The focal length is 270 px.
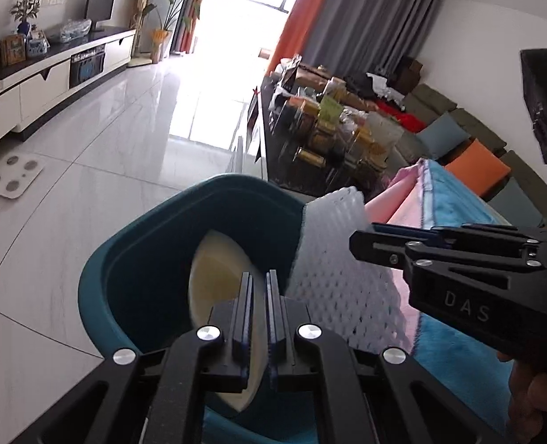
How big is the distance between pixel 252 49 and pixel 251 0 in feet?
2.42

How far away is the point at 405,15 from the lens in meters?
2.61

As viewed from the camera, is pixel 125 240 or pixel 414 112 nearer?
pixel 125 240

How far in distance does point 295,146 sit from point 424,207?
2.614 ft

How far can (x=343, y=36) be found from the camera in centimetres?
291.5

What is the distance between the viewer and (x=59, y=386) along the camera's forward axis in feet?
1.44

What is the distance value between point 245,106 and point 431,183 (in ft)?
7.26

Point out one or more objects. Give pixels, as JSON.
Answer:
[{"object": "flat pale packet", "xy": [215, 269]}, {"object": "teal bin", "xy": [109, 269]}, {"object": "white foam net", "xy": [335, 277]}]

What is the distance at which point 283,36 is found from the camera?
2.92 metres

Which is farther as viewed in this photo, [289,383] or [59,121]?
[59,121]

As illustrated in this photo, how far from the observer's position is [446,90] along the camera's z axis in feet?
8.18

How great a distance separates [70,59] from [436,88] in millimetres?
3725

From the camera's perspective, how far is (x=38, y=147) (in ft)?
3.26

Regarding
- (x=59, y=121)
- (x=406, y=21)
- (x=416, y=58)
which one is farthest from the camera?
(x=416, y=58)

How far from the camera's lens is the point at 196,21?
2641mm

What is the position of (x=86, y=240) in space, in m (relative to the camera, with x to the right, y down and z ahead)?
(-0.666, 0.073, 0.808)

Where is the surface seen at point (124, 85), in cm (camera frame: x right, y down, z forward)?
(-124.2, -113.9, 183.0)

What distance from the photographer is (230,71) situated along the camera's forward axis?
2.93m
